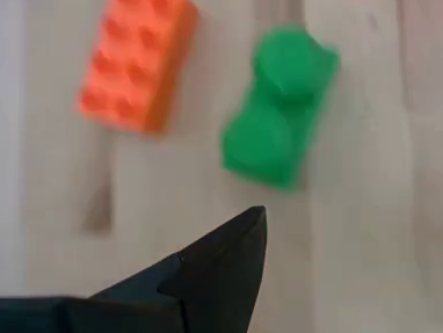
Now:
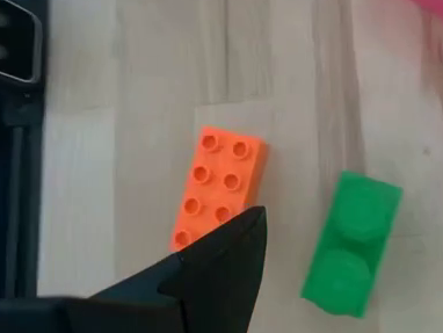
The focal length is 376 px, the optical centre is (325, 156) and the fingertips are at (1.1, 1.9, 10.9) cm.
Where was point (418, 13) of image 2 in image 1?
out of view
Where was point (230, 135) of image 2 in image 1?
out of view
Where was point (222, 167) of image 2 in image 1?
[138, 21]
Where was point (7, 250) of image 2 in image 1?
out of view
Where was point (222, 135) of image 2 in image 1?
out of view
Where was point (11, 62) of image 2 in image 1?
out of view
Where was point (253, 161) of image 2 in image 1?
[175, 18]
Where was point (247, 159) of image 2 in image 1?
[168, 15]
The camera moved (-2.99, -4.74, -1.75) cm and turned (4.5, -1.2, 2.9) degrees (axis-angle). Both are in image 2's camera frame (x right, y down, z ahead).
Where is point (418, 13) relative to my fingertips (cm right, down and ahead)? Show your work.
Same point in image 1: out of view, so can't triangulate
Depth by eye ≈ 20.7 cm
Right of the camera = (x - centre x) * depth / focal length = (418 - 325) * 20.7 / 376 = 5.1 cm
Down from the camera = (y - centre y) * depth / focal length = (13 - 156) * 20.7 / 376 = -7.9 cm
Offset = (right, down, depth) - fingertips = (5.1, -7.9, 20.7) - (1.1, 1.9, 10.9) = (4.0, -9.8, 9.8) cm
Between the fingers? no
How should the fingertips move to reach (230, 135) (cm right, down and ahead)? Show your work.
Same point in image 1: out of view, so can't triangulate
Depth by eye ≈ 18.8 cm
Right of the camera = (x - centre x) * depth / focal length = (230 - 325) * 18.8 / 376 = -4.8 cm
Down from the camera = (y - centre y) * depth / focal length = (135 - 156) * 18.8 / 376 = -1.1 cm
Offset = (right, down, depth) - fingertips = (-4.8, -1.1, 18.8) - (1.1, 1.9, 10.9) = (-5.9, -3.0, 7.9) cm
Between the fingers? no
